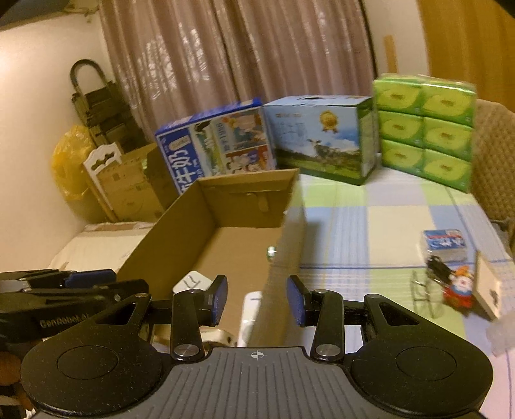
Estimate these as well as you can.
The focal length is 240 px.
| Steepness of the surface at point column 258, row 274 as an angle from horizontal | 1 degree |
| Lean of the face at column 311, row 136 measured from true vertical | 0 degrees |
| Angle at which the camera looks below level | 32 degrees |
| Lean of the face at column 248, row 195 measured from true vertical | 0 degrees |
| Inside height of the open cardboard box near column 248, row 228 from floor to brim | 4.9 in |
